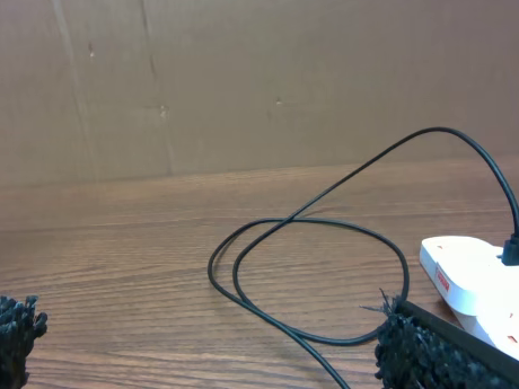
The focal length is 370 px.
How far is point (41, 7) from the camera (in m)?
0.552
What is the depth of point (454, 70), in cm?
51.3
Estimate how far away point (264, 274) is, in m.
0.380
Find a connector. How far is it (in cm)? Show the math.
Position in the image: (516, 246)
Opposite edges: (512, 265), (518, 237)
Size in the image = sqrt((518 - 512)^2 + (265 - 237)^2) = 29 px
True size: about 2.3 cm
Depth = focal length * true size / size in the image = 370 * 2.3 / 29 = 29.3 cm
